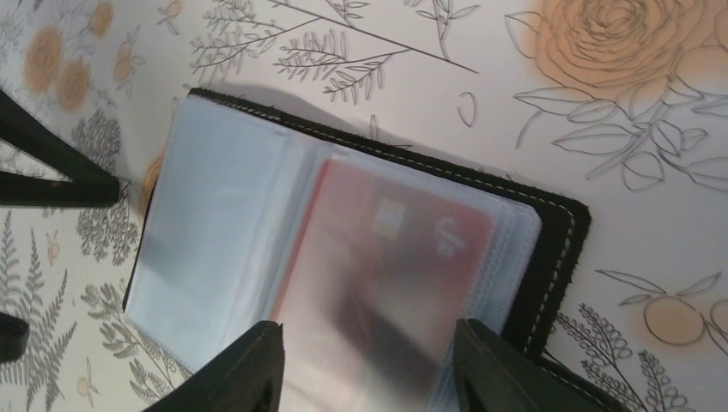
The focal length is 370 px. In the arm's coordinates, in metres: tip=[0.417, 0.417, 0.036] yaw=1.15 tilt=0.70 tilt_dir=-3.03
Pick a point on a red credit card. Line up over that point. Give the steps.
Red credit card: at (387, 259)
Going straight down, the gripper lands at: (387, 333)
Offset right in the picture: about 0.000 m
Offset up in the picture: about 0.021 m
Picture right, in the arm's axes = (cos(yaw), sin(yaw)) = (cos(1.15), sin(1.15)) = (0.408, 0.913)
Picture up, in the arm's axes = (-sin(yaw), cos(yaw)) = (-0.913, 0.408)
Move = offset right * picture right + offset up * picture up = 0.000 * (0.408, 0.913) + 0.021 * (-0.913, 0.408) = (-0.019, 0.009) m
New position = tip + move = (0.417, 0.417) + (-0.019, 0.009) = (0.398, 0.426) m
Length of the move = sqrt((-0.019)^2 + 0.009^2) = 0.021 m
Lined up to begin with (within 0.02 m)? 0.021 >= 0.02, so no
